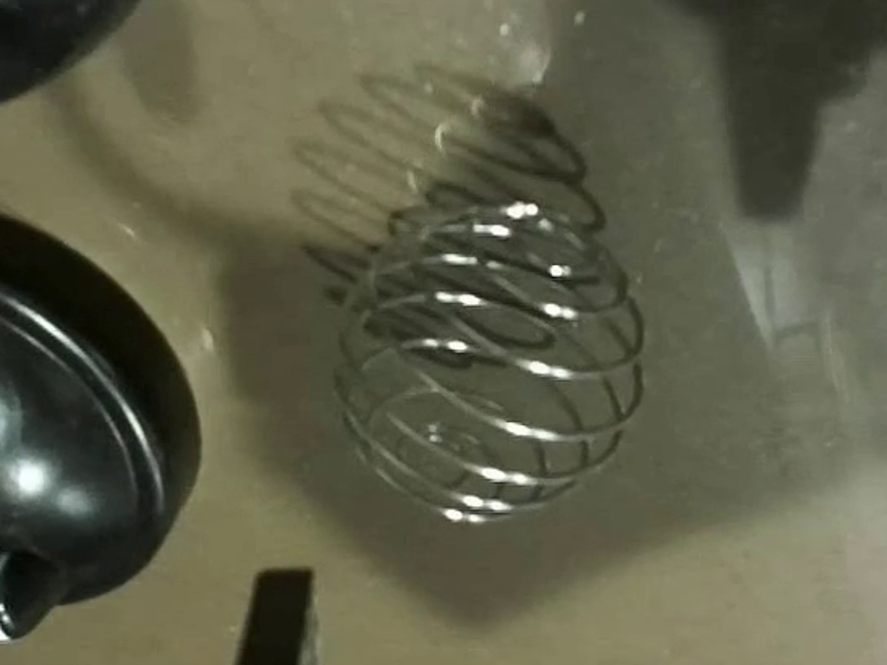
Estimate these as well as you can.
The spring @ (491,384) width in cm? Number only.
6.4
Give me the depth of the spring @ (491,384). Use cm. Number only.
23.7
